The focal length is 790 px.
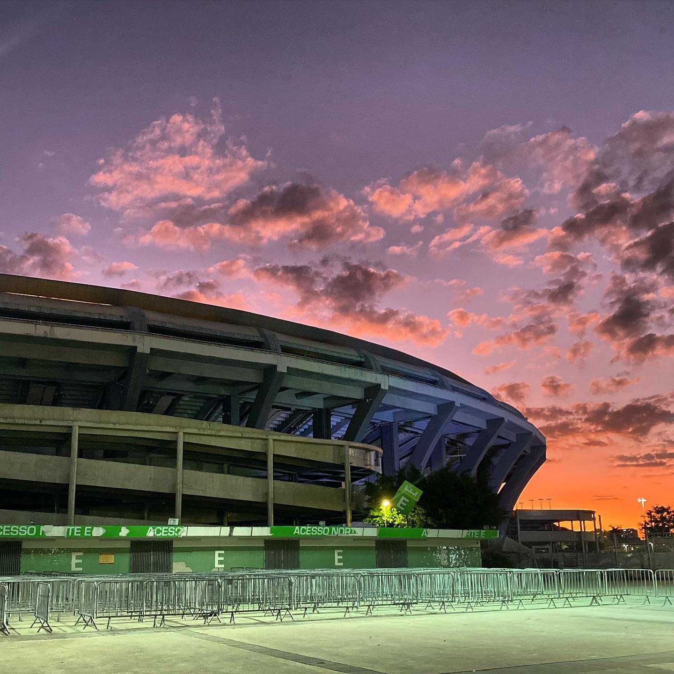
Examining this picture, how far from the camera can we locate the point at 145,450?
169 feet

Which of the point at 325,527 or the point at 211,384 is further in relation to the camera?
the point at 211,384

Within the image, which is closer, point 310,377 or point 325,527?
point 325,527

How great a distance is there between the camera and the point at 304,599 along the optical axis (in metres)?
24.2

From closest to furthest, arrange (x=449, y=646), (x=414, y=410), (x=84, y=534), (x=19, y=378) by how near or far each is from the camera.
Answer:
(x=449, y=646)
(x=84, y=534)
(x=19, y=378)
(x=414, y=410)

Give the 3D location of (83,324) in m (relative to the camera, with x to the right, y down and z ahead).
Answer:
(-16.83, -0.85, 52.50)

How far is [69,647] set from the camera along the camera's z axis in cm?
1555

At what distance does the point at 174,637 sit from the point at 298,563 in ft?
79.2

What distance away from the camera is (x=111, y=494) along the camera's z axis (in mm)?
48906

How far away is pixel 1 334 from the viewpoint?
156 ft

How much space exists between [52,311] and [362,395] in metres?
24.2

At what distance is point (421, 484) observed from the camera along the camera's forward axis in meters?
57.3

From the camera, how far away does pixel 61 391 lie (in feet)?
202

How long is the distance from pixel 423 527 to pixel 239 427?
15207 millimetres

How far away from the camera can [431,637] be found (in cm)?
1745

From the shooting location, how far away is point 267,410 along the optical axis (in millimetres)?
57094

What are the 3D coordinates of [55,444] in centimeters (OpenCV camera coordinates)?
(-1728, 662, 4853)

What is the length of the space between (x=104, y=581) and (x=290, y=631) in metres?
5.94

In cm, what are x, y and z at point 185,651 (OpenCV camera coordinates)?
(-283, 587, 1477)

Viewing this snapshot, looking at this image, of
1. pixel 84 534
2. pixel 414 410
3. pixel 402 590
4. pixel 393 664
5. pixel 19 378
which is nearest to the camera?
pixel 393 664

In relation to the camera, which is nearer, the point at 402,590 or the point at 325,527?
the point at 402,590

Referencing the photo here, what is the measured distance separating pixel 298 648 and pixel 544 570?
15427 mm

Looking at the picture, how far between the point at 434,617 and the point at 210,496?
28.1 m
